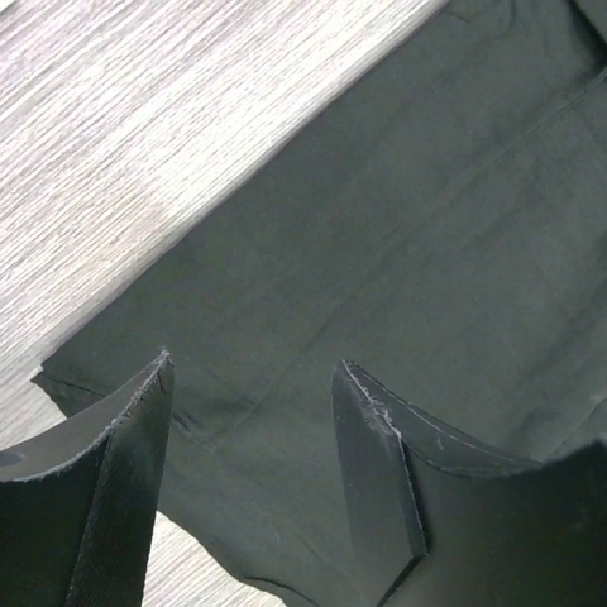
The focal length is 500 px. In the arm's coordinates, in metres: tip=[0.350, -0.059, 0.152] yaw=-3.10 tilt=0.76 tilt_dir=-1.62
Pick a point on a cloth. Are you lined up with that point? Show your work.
Cloth: pixel (459, 234)
Spot straight below the gripper: (238, 309)
Offset right in the picture ~ 0.129 m
Offset up in the picture ~ 0.044 m
Picture right, in the arm's axes = (cos(yaw), sin(yaw)) = (cos(-3.10), sin(-3.10)) = (-0.999, -0.042)
Picture up, in the arm's axes = (-sin(yaw), cos(yaw)) = (0.042, -0.999)
Move = offset right * picture right + offset up * picture up = 0.129 * (-0.999, -0.042) + 0.044 * (0.042, -0.999) = (-0.127, -0.049) m
Goal = tip + move = (0.350, -0.059) + (-0.127, -0.049) = (0.223, -0.108) m
Length of the move = sqrt((-0.127)**2 + (-0.049)**2) = 0.136 m
Lined up (within 0.02 m)? 0.136 >= 0.02, so no
